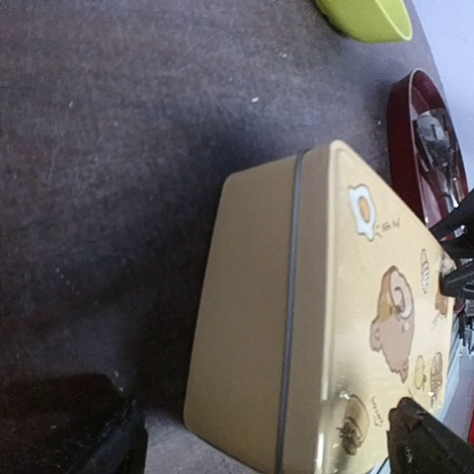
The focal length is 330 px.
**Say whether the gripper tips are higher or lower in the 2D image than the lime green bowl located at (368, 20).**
lower

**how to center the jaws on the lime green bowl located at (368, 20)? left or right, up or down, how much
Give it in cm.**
7.2 centimeters right, 15.5 centimeters up

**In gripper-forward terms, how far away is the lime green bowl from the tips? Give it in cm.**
18.0 centimeters

